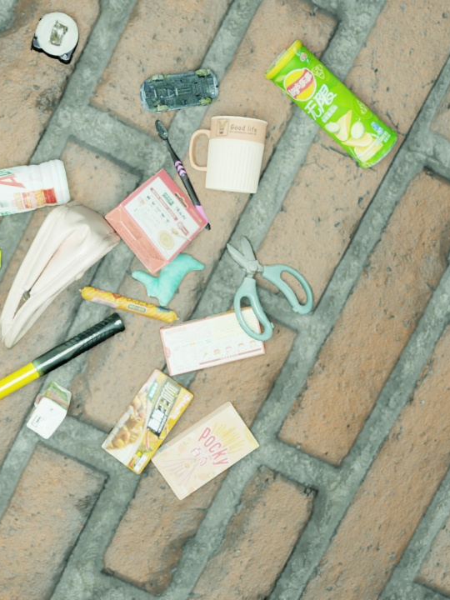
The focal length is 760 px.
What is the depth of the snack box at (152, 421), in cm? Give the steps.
Opposite edges: (175, 381), (119, 462)
True size ≈ 15.5 cm
Apparent size = √((175 − 119)² + (462 − 381)²) = 98 px
Depth = focal length × true size ÷ apparent size = 760 × 15.5 ÷ 98 = 120.2 cm
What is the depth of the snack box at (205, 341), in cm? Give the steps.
Opposite edges: (163, 351), (260, 327)
True size ≈ 15.8 cm
Apparent size = √((260 − 163)² + (351 − 327)²) = 100 px
Depth = focal length × true size ÷ apparent size = 760 × 15.8 ÷ 100 = 120.1 cm
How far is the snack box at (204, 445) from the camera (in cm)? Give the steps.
Opposite edges: (164, 479), (244, 422)
True size ≈ 15.8 cm
Apparent size = √((244 − 164)² + (479 − 422)²) = 98 px
Depth = focal length × true size ÷ apparent size = 760 × 15.8 ÷ 98 = 122.5 cm
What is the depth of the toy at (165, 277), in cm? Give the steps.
Opposite edges: (188, 254), (148, 295)
True size ≈ 9.0 cm
Apparent size = √((188 − 148)² + (295 − 254)²) = 57 px
Depth = focal length × true size ÷ apparent size = 760 × 9.0 ÷ 57 = 120.0 cm
